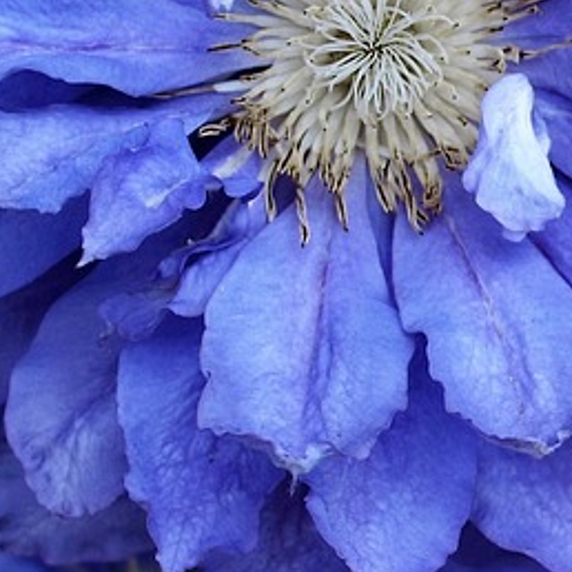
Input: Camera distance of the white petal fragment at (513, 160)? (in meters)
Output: Close to 0.273 m.
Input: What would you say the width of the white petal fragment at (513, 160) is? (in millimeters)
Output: It's about 8 mm across.
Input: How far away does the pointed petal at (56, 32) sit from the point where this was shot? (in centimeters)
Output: The camera is 28.5 cm from the pointed petal at (56, 32).
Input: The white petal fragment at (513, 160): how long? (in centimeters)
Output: I'd put the white petal fragment at (513, 160) at 1.5 cm.
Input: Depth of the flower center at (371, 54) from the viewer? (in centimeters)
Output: The flower center at (371, 54) sits about 30.9 cm away.
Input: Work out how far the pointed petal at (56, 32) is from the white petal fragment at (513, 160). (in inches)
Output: roughly 1.9 in
